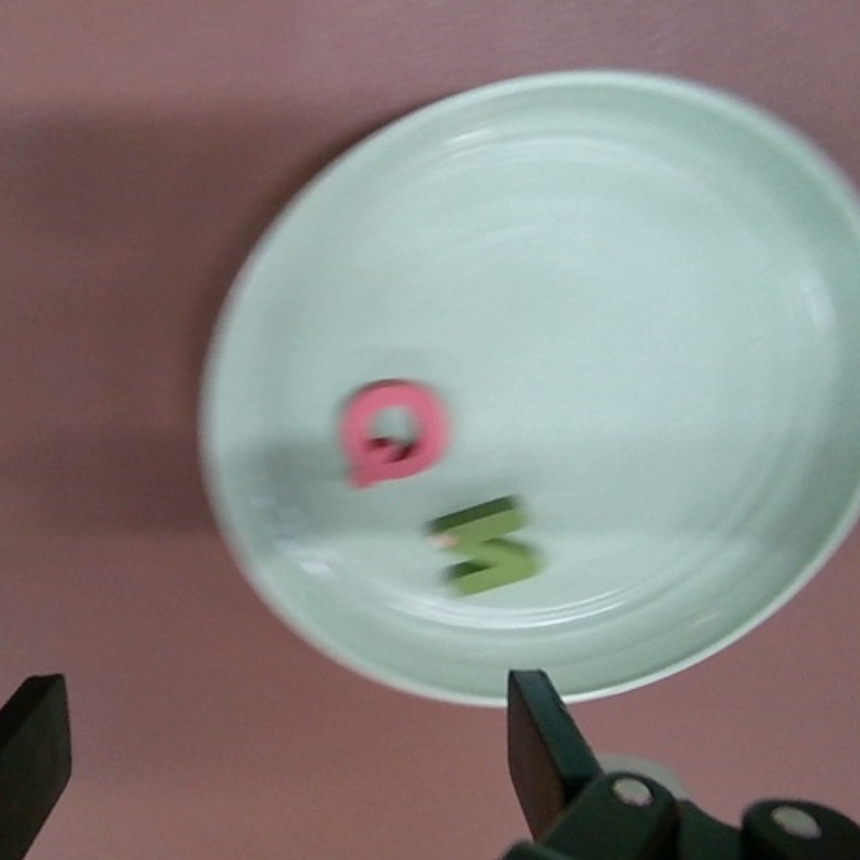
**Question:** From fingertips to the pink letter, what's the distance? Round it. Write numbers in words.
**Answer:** nine centimetres

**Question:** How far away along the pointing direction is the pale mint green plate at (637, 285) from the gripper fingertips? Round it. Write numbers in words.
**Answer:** seven centimetres

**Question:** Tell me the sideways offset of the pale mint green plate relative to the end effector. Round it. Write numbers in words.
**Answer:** right ten centimetres

